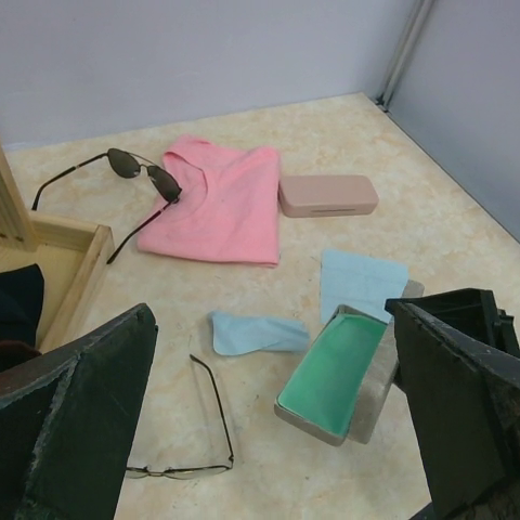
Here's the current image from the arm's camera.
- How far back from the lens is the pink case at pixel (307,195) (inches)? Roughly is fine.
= 27
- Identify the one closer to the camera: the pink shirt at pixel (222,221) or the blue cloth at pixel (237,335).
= blue cloth
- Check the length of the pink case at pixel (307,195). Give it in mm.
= 168
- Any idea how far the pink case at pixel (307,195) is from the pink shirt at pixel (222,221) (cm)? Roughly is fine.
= 15
